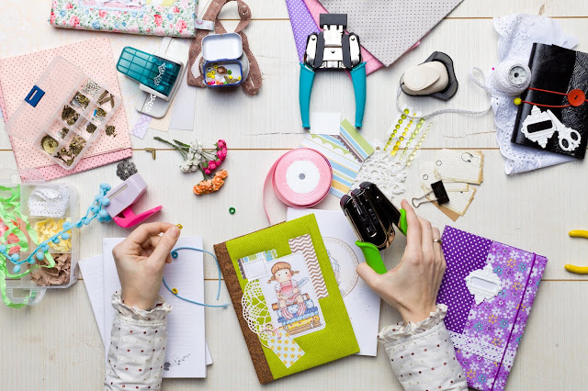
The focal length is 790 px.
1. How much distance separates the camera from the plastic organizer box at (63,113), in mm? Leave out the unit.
1093
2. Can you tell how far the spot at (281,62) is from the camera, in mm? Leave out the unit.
1099
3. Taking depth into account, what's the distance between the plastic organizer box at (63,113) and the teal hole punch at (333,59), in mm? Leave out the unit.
379
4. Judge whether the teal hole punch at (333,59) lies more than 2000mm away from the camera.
no
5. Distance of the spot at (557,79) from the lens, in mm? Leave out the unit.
1075
